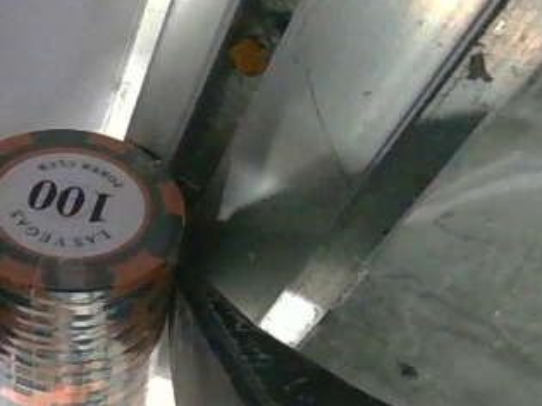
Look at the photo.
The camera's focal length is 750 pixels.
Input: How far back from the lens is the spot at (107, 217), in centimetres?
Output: 12.0 cm
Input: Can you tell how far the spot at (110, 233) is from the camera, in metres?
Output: 0.118 m
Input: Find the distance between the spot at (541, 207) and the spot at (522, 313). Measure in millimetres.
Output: 15 mm
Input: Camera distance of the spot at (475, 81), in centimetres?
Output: 10.1 cm
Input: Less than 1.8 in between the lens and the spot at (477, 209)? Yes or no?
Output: No
